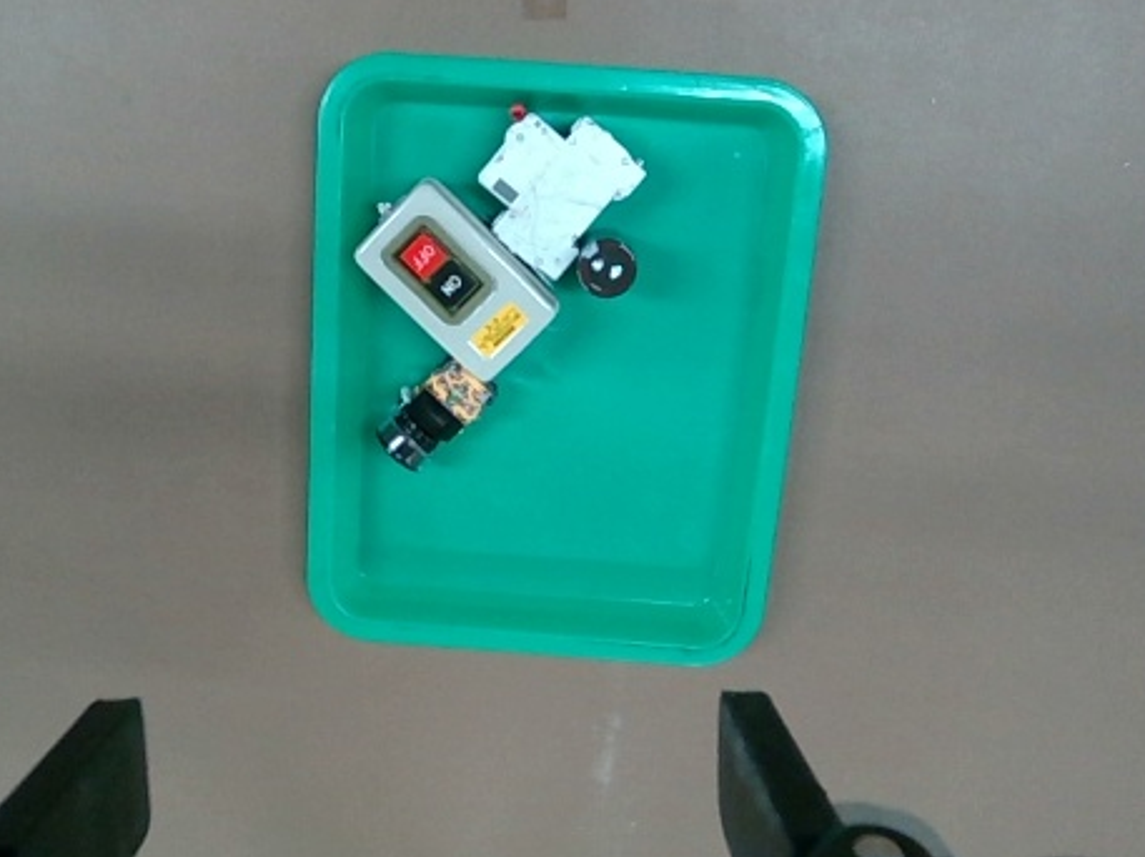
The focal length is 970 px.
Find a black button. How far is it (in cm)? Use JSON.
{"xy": [454, 284], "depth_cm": 49.3}
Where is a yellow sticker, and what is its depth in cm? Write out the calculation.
Pixel: (504, 324)
Endpoints: (478, 350), (521, 308)
Apparent size = sqrt((521 - 478)^2 + (350 - 308)^2) = 60 px
Real size: about 3.1 cm
Depth = focal length * real size / apparent size = 970 * 3.1 / 60 = 50.1 cm
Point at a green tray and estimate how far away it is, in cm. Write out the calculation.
Pixel: (595, 522)
Endpoints: (535, 650), (577, 65)
Apparent size = sqrt((577 - 535)^2 + (650 - 65)^2) = 587 px
Real size: about 33.1 cm
Depth = focal length * real size / apparent size = 970 * 33.1 / 587 = 54.7 cm
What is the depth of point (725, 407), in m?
0.556
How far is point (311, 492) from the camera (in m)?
0.548
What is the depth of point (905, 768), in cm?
60.7
